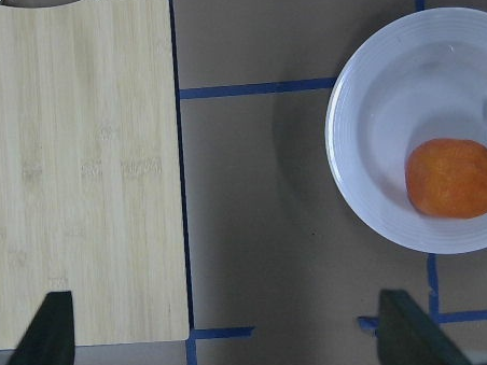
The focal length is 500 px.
<question>Should the hand be moved left or right to match up with the orange?</question>
<answer>Should be right.</answer>
<question>please estimate depth for the orange
[m]</question>
<answer>Roughly 0.413 meters.</answer>
<question>I want to touch the plate at [440, 73]. How should I move, in my own frame, in m?</question>
<answer>The move is 0.226 meters right, 0.070 meters up and 0.319 meters forward.</answer>
